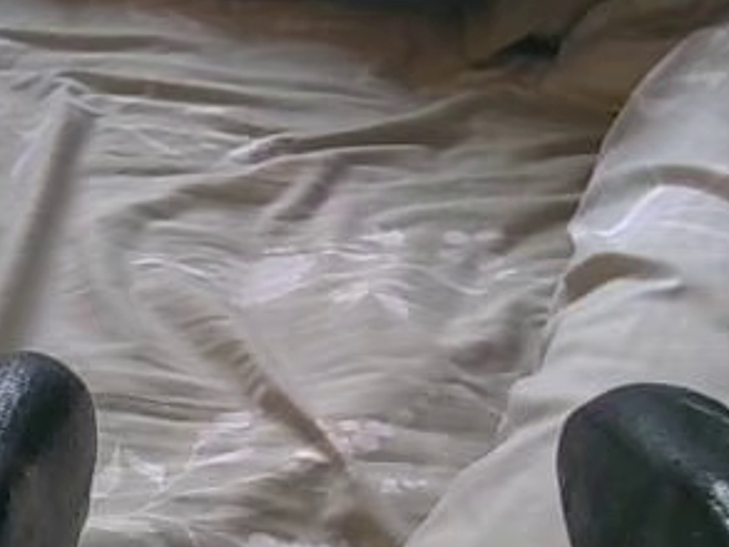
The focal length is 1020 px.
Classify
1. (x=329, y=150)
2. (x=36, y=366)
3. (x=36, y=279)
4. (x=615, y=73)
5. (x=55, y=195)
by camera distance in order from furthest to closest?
1. (x=615, y=73)
2. (x=329, y=150)
3. (x=55, y=195)
4. (x=36, y=279)
5. (x=36, y=366)

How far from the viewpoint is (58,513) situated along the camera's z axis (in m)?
0.085

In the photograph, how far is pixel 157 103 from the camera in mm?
742

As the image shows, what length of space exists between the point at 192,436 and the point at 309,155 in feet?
0.985

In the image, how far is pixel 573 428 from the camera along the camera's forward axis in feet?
0.351

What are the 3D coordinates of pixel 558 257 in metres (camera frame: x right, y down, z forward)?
(0.118, -0.008, 0.640)

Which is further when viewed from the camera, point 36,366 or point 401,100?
point 401,100

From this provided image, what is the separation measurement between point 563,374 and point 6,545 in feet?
1.178

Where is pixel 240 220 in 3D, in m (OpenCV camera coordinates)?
(-0.080, -0.033, 0.633)

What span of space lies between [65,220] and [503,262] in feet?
0.887

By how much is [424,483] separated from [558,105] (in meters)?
0.438

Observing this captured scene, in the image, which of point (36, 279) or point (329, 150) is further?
point (329, 150)

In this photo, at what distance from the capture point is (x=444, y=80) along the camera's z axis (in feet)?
2.717

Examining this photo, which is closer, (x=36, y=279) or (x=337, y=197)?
(x=36, y=279)

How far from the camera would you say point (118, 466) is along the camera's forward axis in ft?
1.413

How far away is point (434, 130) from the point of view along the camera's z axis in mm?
760

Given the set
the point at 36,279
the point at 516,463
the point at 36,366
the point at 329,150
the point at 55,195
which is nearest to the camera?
the point at 36,366

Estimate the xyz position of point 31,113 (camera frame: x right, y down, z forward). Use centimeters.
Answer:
(-23.9, -11.4, 70.6)

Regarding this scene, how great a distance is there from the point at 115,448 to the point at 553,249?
0.321 metres

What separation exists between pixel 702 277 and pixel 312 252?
24.7cm

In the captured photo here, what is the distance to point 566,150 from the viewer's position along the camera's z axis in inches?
29.73

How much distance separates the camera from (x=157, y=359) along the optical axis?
1.650ft

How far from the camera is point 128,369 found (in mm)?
494
